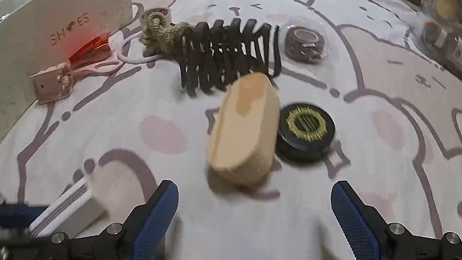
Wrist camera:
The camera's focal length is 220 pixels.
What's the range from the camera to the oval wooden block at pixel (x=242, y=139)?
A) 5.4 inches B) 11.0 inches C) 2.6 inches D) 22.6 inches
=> A
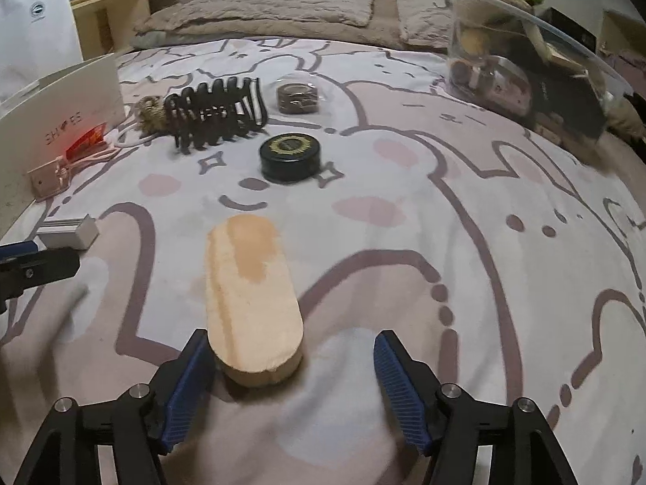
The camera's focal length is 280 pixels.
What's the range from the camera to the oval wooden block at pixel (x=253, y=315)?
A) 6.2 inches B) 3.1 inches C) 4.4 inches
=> C
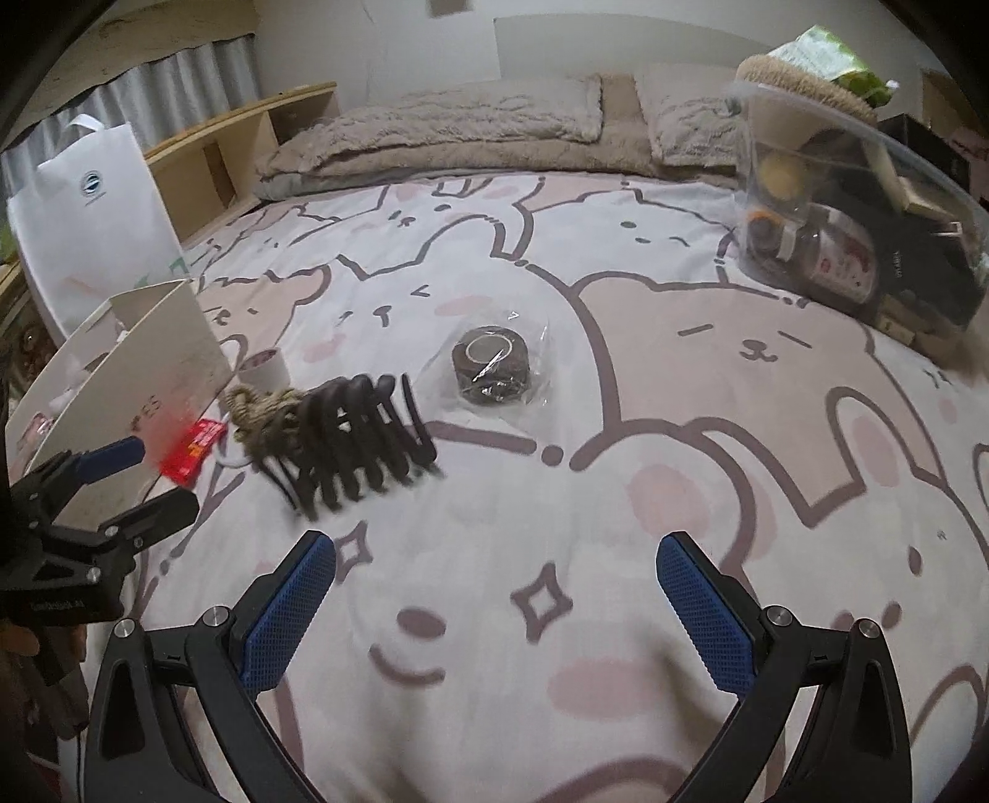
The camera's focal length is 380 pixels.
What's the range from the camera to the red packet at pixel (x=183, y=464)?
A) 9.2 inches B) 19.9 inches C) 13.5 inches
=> A
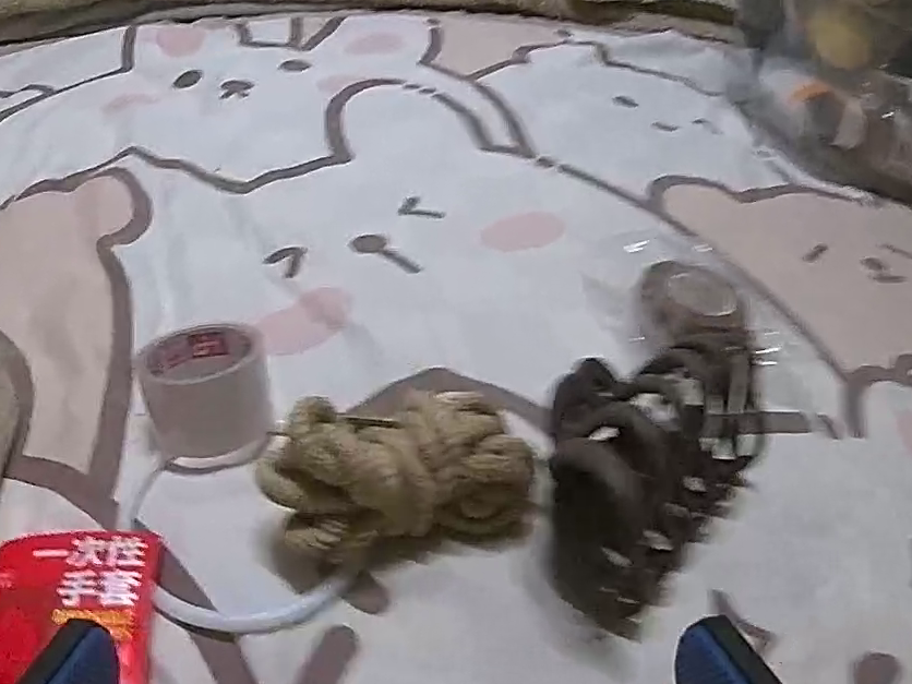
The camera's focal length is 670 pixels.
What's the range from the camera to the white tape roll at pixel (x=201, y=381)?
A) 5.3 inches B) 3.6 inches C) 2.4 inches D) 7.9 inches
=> D
